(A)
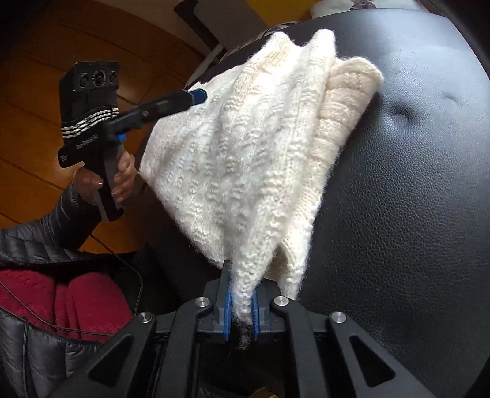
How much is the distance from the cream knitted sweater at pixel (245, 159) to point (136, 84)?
approx. 1500 millimeters
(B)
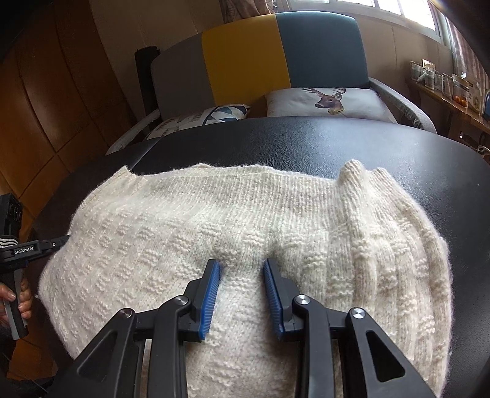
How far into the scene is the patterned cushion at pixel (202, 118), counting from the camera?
approx. 683 millimeters
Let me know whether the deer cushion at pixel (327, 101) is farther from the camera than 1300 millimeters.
no
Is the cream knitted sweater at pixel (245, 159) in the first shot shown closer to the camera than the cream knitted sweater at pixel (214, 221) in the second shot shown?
yes
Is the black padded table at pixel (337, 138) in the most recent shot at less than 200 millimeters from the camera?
no
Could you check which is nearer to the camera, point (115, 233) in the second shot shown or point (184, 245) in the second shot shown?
point (184, 245) in the second shot shown
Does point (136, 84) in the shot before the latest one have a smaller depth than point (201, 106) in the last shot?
no
